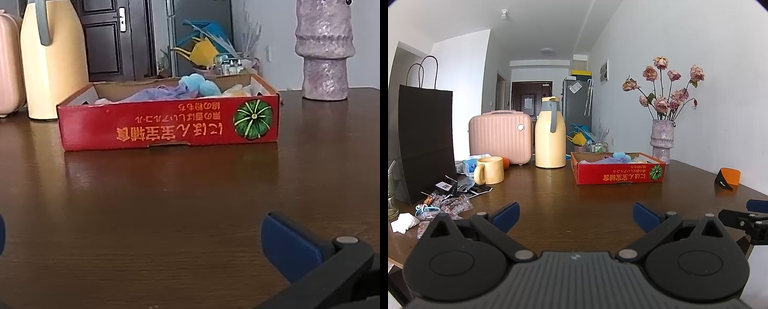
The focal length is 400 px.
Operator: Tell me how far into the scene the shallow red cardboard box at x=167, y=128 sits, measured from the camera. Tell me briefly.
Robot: Measured from the camera, the shallow red cardboard box at x=167, y=128 is 56.7 centimeters away.
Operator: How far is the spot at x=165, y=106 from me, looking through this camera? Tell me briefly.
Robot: From the viewpoint of this photo, the spot at x=165, y=106 is 55.5 centimeters away.
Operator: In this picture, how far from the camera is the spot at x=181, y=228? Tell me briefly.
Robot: The range from the camera to the spot at x=181, y=228 is 36.0 centimeters.
